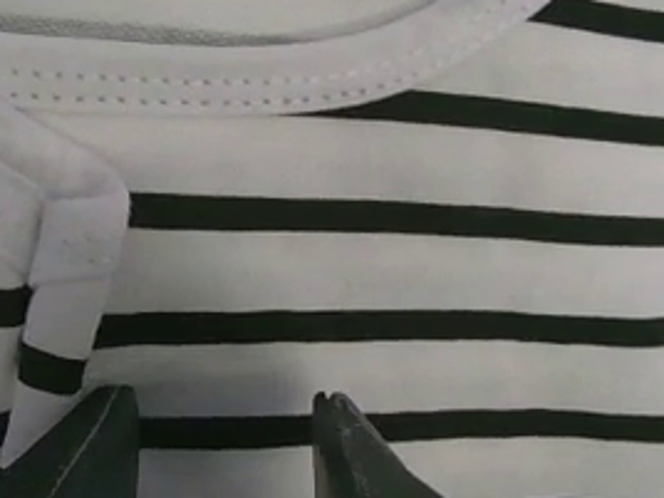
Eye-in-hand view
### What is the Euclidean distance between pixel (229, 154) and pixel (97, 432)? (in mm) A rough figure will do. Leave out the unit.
51

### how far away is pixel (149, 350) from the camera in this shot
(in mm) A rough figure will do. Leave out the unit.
151

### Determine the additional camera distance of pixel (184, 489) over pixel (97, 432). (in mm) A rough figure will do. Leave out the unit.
40

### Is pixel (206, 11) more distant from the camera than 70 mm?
yes

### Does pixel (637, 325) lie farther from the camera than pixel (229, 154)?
yes

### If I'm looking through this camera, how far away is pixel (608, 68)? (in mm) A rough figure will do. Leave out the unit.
172

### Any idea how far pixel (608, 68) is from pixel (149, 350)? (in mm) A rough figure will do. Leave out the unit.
93

